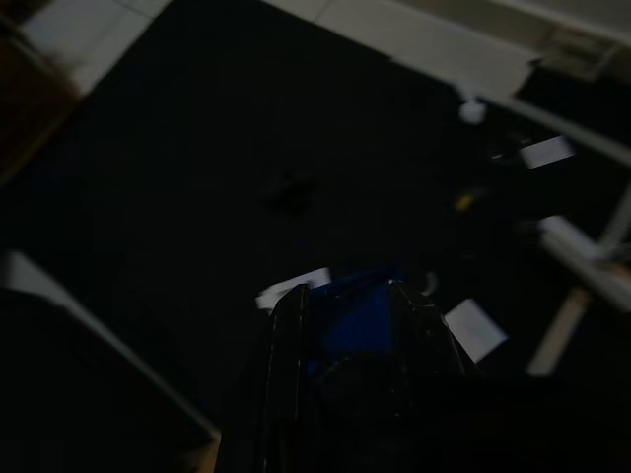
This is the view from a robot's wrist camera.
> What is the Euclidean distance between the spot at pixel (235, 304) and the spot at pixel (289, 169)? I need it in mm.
295 mm.
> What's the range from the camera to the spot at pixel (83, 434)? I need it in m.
0.510 m.
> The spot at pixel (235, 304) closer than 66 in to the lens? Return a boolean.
True
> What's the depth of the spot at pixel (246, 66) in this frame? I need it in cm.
100.0 cm.
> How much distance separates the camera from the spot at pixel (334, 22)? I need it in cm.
100.6 cm.
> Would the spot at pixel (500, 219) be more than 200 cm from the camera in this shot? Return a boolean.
False
